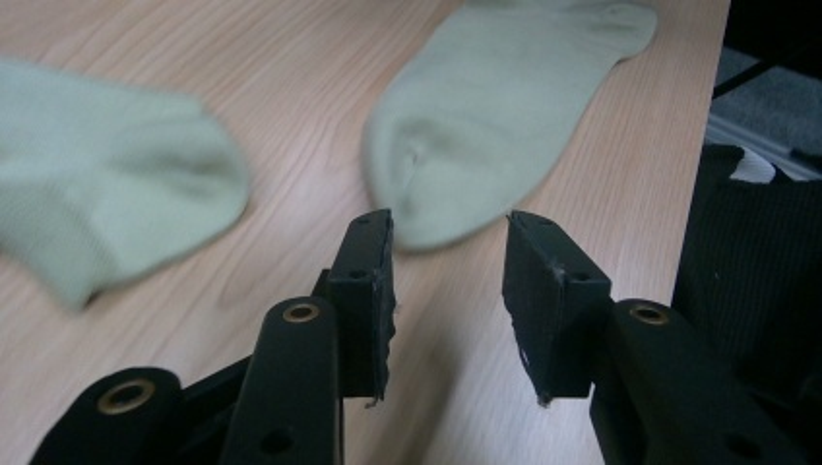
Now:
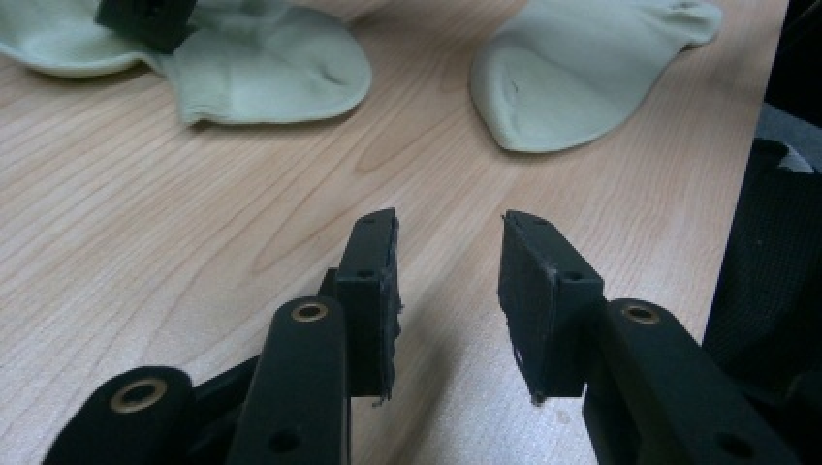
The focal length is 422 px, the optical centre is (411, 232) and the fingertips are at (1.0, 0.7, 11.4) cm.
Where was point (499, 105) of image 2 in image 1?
[390, 189]
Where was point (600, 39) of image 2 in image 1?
[517, 69]
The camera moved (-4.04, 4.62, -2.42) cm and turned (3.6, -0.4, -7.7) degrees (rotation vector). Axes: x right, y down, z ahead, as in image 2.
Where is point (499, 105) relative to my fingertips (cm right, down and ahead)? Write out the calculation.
Same point in image 1: (390, 189)
Lens distortion: small
With the camera's turn undone = (390, 189) rotated by (-3.6, 0.4, 7.7) degrees = (397, 213)
Disparity in y = 213 − 105 = 108 px
Pixels from centre = 213 − 232 = -19 px
Depth = (focal length × move down − pixels from centre × move ahead) ÷ disparity = (422 × 4.62 − (-19) × (-2.42)) ÷ 108 = (1949.64 − 45.98) ÷ 108 = 1903.66 ÷ 108 = 17.6 cm
Right of the camera = (x − centre x) × depth ÷ focal length = (499 − 411) × 17.6 ÷ 422 = 3.7 cm
Down from the camera = (y − centre y) × depth ÷ focal length = (105 − 232) × 17.6 ÷ 422 = -5.3 cm
From the fingertips = (right, down, depth) − fingertips = (3.7, -5.3, 17.6) − (1.0, 0.7, 11.4) = (2.7, -6.0, 6.2) cm
Between the fingers? no
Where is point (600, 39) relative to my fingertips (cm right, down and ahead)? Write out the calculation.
Same point in image 1: (517, 69)
Lens distortion: small
With the camera's turn undone = (517, 69) rotated by (-3.6, 0.4, 7.7) degrees = (537, 114)
Disparity in y = 114 − 39 = 75 px
Pixels from centre = 114 − 232 = -118 px
Depth = (focal length × move down − pixels from centre × move ahead) ÷ disparity = (422 × 4.62 − (-118) × (-2.42)) ÷ 75 = (1949.64 − 285.56) ÷ 75 = 1664.08 ÷ 75 = 22.2 cm
Right of the camera = (x − centre x) × depth ÷ focal length = (600 − 411) × 22.2 ÷ 422 = 9.9 cm
Down from the camera = (y − centre y) × depth ÷ focal length = (39 − 232) × 22.2 ÷ 422 = -10.2 cm
From the fingertips = (right, down, depth) − fingertips = (9.9, -10.2, 22.2) − (1.0, 0.7, 11.4) = (8.9, -10.9, 10.8) cm
Between the fingers? no
